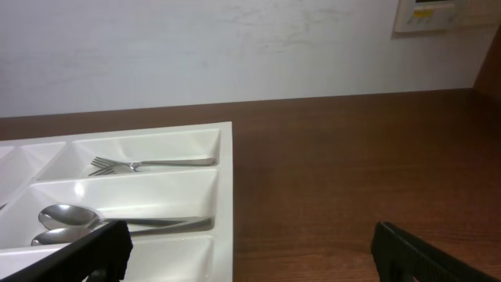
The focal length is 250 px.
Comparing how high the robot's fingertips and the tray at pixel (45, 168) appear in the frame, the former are lower.
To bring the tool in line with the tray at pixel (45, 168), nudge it left.
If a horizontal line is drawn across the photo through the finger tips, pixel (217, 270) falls below it.
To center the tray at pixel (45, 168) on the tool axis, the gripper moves 28.9 cm to the left and 11.3 cm down.
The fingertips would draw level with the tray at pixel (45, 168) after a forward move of 23.4 cm.
